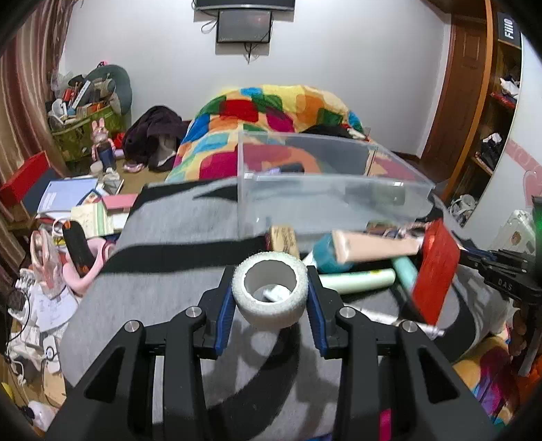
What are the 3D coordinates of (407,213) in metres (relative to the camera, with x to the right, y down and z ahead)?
(0.183, -0.010, 0.243)

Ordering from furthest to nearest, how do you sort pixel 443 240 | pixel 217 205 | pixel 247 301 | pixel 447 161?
1. pixel 447 161
2. pixel 217 205
3. pixel 443 240
4. pixel 247 301

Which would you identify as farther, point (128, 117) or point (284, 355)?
point (128, 117)

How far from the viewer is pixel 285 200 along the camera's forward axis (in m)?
0.204

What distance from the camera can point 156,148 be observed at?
0.806m

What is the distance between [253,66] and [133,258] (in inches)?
66.56

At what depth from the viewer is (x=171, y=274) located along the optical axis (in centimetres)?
17.4

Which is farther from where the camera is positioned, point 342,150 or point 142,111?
point 142,111

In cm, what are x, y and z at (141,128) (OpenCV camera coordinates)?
(-57.2, -40.3, 74.3)

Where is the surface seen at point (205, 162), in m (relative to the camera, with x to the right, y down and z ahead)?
(-0.161, -0.143, 0.491)

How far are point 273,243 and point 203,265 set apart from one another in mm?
69

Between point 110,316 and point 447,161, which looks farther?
point 447,161

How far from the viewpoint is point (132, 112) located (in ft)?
4.445

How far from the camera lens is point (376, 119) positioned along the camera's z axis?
5.752 feet

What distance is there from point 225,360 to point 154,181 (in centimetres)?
81.4

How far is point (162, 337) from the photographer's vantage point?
0.063 metres

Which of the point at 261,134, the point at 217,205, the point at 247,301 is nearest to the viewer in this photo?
the point at 247,301

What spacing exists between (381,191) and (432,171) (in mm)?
2365

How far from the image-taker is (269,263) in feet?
0.367

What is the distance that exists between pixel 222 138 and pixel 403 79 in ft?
6.525

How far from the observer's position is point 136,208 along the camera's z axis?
10.22 inches

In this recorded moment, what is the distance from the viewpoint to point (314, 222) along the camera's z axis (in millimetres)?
229

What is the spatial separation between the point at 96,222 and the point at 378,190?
0.704 m
